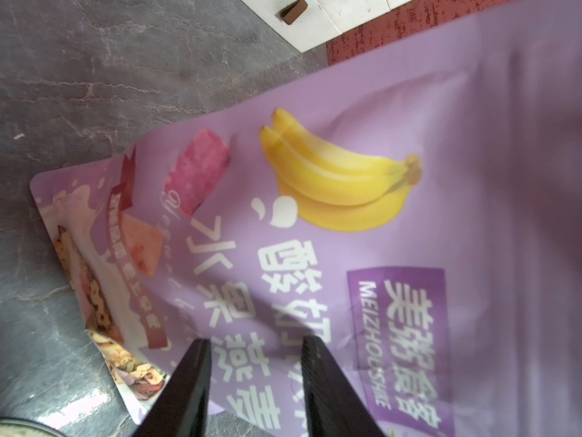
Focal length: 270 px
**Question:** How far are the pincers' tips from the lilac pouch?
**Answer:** It's 66 mm.

